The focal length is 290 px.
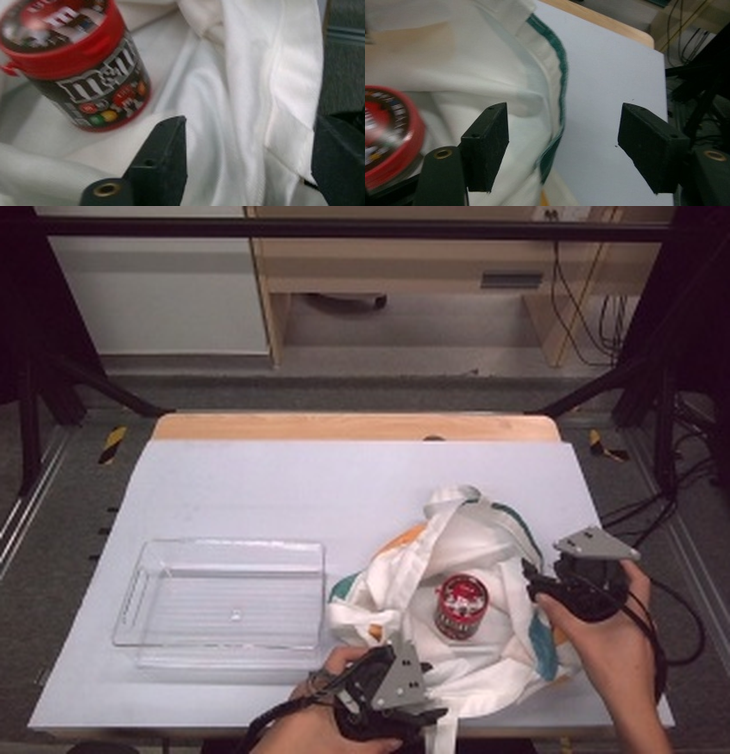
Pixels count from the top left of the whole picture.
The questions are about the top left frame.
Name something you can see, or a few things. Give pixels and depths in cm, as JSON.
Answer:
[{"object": "white hem", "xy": [285, 75], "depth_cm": 18.0}]

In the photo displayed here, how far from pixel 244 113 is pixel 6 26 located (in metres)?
0.137

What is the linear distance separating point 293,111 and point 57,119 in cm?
16.4

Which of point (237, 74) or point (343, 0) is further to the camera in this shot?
point (343, 0)

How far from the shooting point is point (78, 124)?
0.202 metres

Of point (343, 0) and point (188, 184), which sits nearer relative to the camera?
point (188, 184)

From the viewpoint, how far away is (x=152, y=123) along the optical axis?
0.595 ft

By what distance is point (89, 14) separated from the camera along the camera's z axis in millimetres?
159

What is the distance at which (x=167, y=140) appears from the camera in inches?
3.44

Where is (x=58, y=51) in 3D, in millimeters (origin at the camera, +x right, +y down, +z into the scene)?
(-59, -25, 148)

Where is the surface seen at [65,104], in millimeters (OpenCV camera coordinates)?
(-69, 2, 181)

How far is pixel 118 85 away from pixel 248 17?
0.098 metres

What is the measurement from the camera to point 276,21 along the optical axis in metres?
0.197

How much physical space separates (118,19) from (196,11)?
0.067 m

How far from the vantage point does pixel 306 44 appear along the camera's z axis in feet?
0.600

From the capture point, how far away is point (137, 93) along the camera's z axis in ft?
0.642

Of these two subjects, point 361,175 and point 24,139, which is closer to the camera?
point 361,175

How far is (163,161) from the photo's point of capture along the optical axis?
7.6 centimetres
